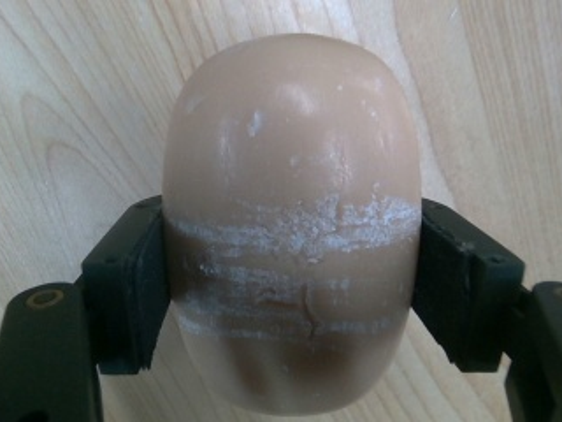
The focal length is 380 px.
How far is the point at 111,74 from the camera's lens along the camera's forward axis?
11.1 centimetres

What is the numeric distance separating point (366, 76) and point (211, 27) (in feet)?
0.204

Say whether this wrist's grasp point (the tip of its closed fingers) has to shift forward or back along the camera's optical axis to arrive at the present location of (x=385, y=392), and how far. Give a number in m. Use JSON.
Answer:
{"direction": "forward", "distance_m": 0.038}

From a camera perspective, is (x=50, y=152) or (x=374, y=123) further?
(x=50, y=152)

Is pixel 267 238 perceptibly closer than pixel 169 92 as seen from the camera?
Yes

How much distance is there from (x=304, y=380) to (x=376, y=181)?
3.8cm

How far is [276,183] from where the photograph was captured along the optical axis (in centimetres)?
6.4

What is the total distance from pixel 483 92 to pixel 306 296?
0.095 m

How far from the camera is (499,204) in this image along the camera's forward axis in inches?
5.22

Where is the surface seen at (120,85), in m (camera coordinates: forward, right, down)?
(0.112, -0.048, -0.038)

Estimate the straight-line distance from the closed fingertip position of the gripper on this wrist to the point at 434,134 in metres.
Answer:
0.056

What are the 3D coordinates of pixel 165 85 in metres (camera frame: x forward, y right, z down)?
(0.113, -0.035, -0.038)

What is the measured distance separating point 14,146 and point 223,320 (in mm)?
94

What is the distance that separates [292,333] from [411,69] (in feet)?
0.296

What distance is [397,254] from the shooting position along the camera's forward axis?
0.240 ft

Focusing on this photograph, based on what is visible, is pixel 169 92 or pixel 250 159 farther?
pixel 169 92

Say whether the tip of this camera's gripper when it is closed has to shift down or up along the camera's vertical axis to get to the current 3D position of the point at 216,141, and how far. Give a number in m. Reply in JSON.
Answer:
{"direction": "up", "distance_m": 0.018}

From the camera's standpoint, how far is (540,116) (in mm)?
124

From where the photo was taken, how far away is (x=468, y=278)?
72mm

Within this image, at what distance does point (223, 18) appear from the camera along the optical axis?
0.109 meters

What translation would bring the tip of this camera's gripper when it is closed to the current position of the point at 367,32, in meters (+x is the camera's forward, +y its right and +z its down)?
(0.001, 0.022, -0.059)

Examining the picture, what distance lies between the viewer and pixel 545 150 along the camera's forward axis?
5.01 inches

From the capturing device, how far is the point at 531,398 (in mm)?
65

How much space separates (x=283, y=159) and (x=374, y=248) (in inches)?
0.92

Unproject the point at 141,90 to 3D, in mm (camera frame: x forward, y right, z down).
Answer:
(113, -42, -36)
